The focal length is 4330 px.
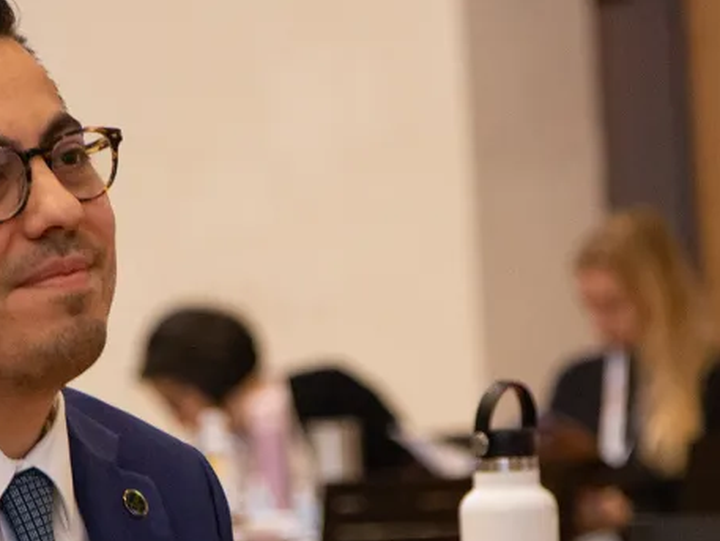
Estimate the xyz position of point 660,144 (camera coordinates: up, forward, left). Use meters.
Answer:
(0.49, 16.90, -1.17)

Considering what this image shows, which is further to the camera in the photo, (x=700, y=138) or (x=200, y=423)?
(x=700, y=138)

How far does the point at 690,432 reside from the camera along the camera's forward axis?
11625 mm

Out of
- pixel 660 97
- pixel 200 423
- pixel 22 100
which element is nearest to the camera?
pixel 22 100

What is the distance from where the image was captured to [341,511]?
337 inches

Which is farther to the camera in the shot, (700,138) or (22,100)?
(700,138)

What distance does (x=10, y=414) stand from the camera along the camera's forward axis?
371 centimetres

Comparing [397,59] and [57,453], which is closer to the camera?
[57,453]

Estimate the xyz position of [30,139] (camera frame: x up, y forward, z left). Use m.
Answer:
(0.11, 3.67, 0.28)

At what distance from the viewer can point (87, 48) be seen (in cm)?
1311

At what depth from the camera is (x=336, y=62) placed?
12934 millimetres

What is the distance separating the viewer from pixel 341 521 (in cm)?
857

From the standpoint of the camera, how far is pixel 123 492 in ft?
12.5

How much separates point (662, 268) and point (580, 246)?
1.00m

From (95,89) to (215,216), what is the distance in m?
0.53

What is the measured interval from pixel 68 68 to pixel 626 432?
86.5 inches

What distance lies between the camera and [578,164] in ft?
43.2

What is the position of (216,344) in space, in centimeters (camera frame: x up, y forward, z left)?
(-18, 1063, 35)

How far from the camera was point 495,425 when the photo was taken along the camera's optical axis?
4.28 m

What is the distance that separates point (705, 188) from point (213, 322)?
15.2 feet

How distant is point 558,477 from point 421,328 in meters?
4.13

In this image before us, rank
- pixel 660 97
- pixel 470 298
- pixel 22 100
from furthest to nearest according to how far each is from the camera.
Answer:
pixel 660 97 > pixel 470 298 > pixel 22 100

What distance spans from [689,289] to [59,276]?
8.50m
